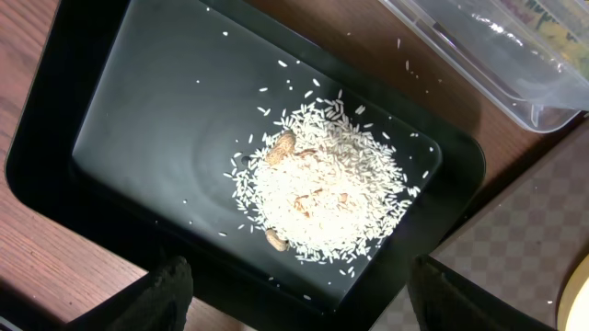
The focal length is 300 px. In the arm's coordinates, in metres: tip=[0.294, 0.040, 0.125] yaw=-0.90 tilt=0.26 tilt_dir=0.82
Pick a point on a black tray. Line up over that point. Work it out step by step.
Black tray: at (142, 168)
Where the gripper would land: (302, 178)
Offset right in the picture ≈ -0.125 m
Offset up in the picture ≈ 0.003 m
Picture right, in the arm's axes = (cos(yaw), sin(yaw)) = (cos(-0.90), sin(-0.90)) = (0.622, -0.783)
Picture up, in the arm's axes = (-sin(yaw), cos(yaw)) = (0.783, 0.622)
Move = offset right × picture right + offset up × picture up = -0.125 × (0.622, -0.783) + 0.003 × (0.783, 0.622) = (-0.075, 0.100) m
Goal = tip + move = (0.294, 0.040) + (-0.075, 0.100) = (0.219, 0.140) m
Distance to move = √((-0.075)² + 0.100²) = 0.125 m
Lined up already (within 0.02 m)? 0.125 ≥ 0.02, so no
